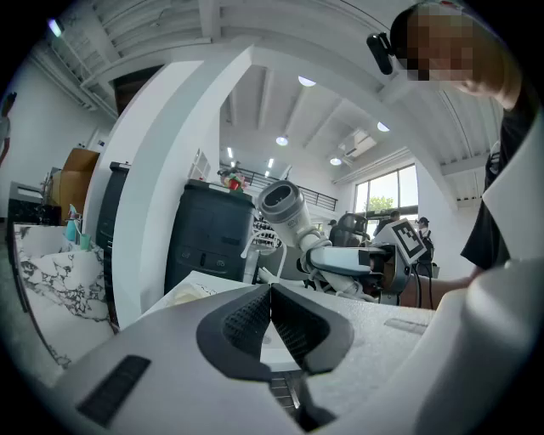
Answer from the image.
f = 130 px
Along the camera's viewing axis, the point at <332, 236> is 1.096 meters out.
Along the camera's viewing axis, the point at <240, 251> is 0.835 meters out.
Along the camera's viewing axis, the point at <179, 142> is 0.508 meters out.
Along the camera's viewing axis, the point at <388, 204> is 4.217 meters out.
